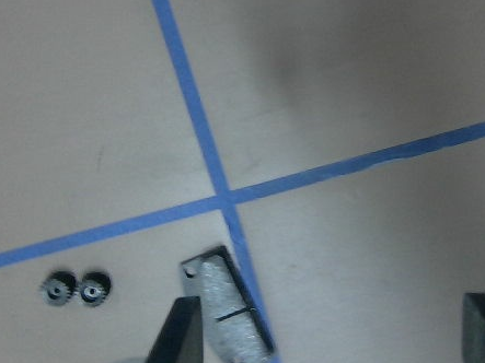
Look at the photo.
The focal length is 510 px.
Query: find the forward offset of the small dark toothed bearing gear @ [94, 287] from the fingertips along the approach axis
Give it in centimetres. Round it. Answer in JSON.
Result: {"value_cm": 18}
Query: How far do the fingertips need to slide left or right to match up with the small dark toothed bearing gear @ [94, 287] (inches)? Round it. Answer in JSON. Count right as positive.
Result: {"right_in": -6}
